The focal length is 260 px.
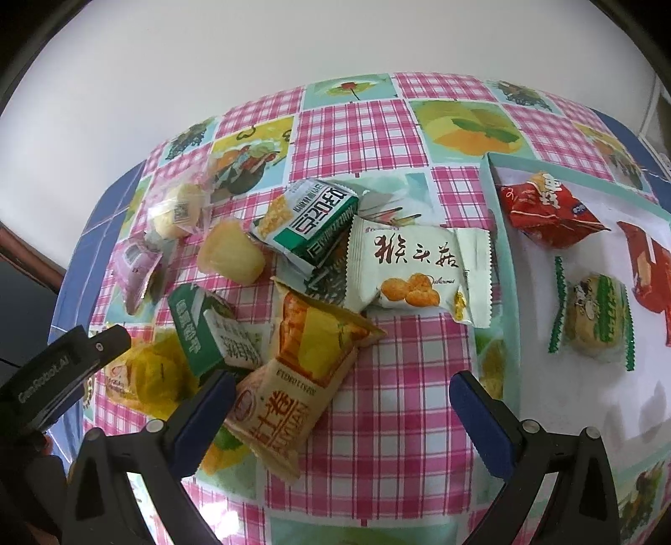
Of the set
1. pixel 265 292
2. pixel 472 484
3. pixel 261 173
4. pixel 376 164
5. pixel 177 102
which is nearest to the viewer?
pixel 472 484

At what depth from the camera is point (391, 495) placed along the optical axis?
0.111 meters

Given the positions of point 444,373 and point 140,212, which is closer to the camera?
point 444,373

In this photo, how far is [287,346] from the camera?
0.112 metres

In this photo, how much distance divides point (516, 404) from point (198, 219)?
10.13 inches

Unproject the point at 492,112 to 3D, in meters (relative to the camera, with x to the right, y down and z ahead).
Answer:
(0.171, -0.205, 0.197)

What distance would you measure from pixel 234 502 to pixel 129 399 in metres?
0.100

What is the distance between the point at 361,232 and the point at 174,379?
0.163 meters

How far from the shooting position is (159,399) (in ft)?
0.439

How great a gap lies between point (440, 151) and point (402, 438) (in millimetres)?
222

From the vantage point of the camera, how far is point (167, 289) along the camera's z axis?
0.667ft

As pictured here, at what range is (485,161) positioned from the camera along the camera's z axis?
14.4 centimetres

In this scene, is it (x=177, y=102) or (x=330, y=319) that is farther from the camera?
(x=177, y=102)

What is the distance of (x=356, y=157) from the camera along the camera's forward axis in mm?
205

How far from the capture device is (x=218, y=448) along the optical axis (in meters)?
0.139

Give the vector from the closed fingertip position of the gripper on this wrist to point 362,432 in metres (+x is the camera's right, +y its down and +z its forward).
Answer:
(0.011, 0.040, 0.000)

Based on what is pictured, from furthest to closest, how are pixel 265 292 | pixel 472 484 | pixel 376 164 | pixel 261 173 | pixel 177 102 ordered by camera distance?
pixel 177 102 → pixel 261 173 → pixel 376 164 → pixel 265 292 → pixel 472 484

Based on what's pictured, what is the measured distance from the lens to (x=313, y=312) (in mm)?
125

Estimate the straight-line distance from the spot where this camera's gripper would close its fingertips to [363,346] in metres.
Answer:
0.020

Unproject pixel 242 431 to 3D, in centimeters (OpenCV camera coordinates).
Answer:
(-4.5, 6.2, 10.1)

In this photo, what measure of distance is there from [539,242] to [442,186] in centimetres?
8.7

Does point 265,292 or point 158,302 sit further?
point 158,302

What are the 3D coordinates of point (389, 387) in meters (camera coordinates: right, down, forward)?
(0.027, 0.051, 0.136)

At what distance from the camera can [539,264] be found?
0.136m

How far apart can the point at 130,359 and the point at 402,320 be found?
18.5cm

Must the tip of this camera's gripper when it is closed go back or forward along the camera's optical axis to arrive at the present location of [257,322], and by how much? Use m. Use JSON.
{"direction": "forward", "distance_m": 0.040}

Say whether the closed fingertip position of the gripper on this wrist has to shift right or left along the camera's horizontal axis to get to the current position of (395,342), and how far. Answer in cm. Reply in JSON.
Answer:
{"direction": "right", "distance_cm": 3.1}
